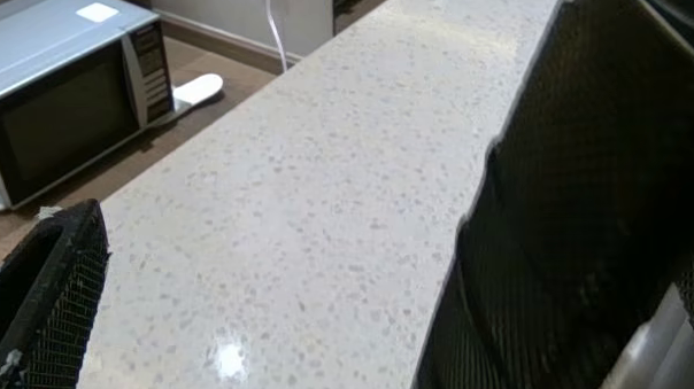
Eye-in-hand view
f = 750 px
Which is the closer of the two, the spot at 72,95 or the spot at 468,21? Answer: The spot at 468,21.
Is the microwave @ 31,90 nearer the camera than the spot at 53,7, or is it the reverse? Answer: The microwave @ 31,90.
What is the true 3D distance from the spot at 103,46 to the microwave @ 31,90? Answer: 17.9 cm.
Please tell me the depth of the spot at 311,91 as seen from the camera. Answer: 38.5 cm.
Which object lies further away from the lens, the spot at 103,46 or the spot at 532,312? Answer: The spot at 103,46.
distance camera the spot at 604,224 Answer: 7.9 cm.
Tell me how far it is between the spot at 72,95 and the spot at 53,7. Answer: 25.9 cm.
